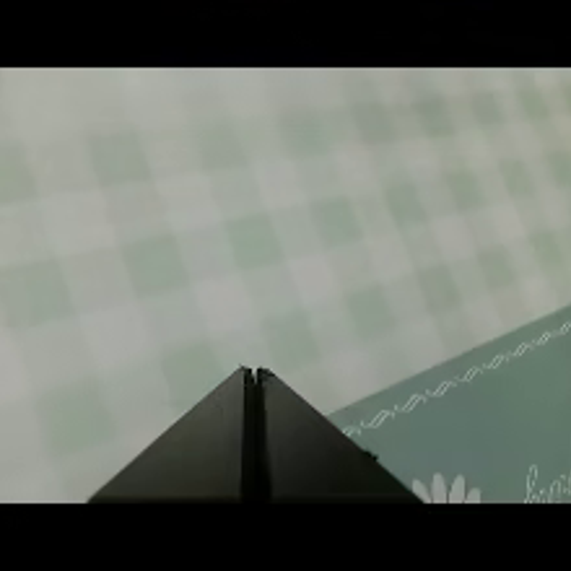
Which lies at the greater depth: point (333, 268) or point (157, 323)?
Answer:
Point (333, 268).
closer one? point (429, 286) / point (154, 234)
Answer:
Point (154, 234).
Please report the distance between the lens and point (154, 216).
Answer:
40.5 cm.
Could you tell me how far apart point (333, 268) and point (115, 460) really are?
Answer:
20.8 cm.
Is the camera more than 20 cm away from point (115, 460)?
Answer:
Yes.
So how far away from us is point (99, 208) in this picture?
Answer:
38.8 cm.
